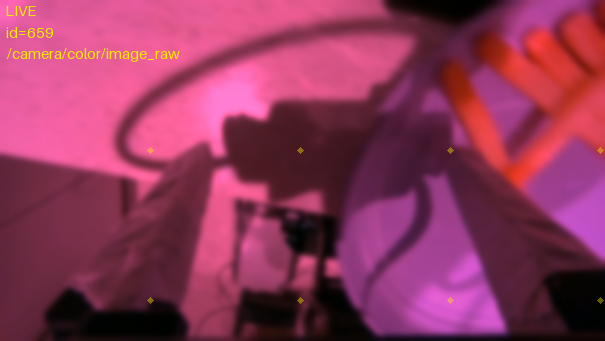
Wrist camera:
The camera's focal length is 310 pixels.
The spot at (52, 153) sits 15.0 cm from the camera.
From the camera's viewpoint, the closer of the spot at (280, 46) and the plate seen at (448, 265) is the spot at (280, 46).
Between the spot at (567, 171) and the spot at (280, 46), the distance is 14.5 cm.
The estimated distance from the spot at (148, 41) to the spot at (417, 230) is 15.2 cm.
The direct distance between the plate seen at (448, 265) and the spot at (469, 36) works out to 11.2 cm.
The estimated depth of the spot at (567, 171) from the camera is 14.3 cm.
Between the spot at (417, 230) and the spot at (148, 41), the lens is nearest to the spot at (148, 41).
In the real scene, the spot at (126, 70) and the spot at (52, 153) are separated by 6.0 cm, point to point.
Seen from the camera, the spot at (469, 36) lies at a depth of 11.6 cm.
